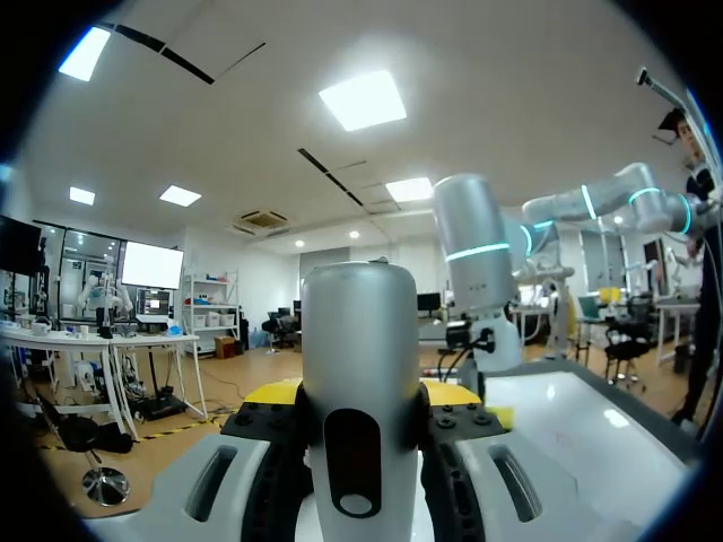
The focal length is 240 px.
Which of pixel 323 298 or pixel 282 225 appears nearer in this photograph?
pixel 323 298

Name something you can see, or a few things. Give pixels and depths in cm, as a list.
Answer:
- probe (359, 374): 7.7 cm

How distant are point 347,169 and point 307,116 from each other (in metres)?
1.035

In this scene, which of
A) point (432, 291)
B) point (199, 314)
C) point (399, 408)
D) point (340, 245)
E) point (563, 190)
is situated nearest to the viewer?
point (399, 408)

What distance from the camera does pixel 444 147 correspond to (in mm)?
2270

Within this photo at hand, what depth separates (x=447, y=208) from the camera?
1.011ft

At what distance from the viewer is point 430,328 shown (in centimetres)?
215.2

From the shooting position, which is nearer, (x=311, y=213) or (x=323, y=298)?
(x=323, y=298)

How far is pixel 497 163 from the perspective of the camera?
7.999 feet

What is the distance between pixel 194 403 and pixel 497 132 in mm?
4160

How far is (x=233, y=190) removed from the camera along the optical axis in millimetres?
2898

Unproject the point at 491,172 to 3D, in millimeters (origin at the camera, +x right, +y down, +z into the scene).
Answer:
(1677, -1444, 2671)

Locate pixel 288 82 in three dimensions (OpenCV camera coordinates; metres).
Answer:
(-0.621, -1.554, 1.336)

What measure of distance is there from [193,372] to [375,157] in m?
3.803

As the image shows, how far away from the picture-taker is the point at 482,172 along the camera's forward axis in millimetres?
2702

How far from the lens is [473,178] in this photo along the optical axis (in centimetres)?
29.3

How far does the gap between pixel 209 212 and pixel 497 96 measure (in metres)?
4.466

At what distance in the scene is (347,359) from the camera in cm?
7.8
